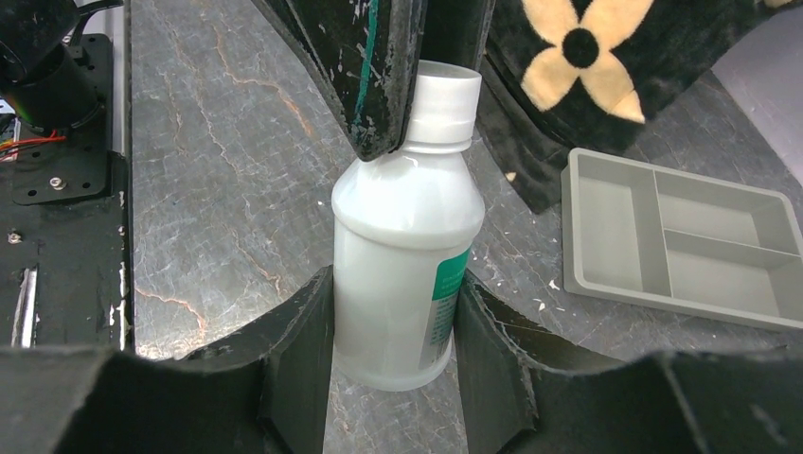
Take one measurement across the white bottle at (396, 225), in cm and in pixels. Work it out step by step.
Actual size ≈ 4.0 cm
Edges: (335, 226), (480, 224)
Size in pixels = sqrt((480 - 335)^2 + (226 - 224)^2) = 145 px
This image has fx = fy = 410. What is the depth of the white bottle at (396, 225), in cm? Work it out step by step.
Depth = focal length * actual size / size in pixels = 410 * 4.0 / 145 = 11.3 cm
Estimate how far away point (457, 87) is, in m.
0.097
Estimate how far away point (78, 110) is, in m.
0.359
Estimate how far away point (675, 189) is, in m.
0.420
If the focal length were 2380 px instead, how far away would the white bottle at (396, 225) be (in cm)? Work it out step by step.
Depth = focal length * actual size / size in pixels = 2380 * 4.0 / 145 = 65.7 cm
